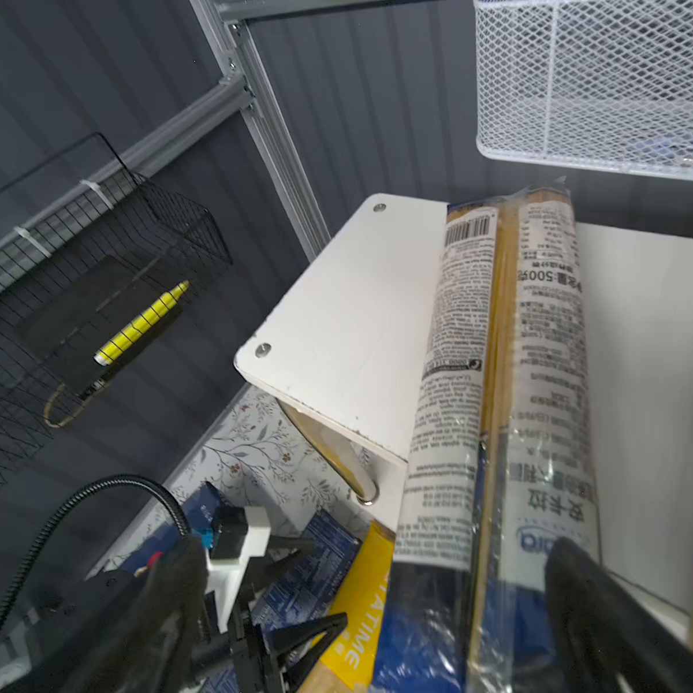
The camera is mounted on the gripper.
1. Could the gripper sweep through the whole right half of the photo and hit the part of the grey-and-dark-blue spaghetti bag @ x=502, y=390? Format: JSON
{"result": "yes"}
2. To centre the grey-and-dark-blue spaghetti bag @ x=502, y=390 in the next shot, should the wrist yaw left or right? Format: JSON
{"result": "right"}
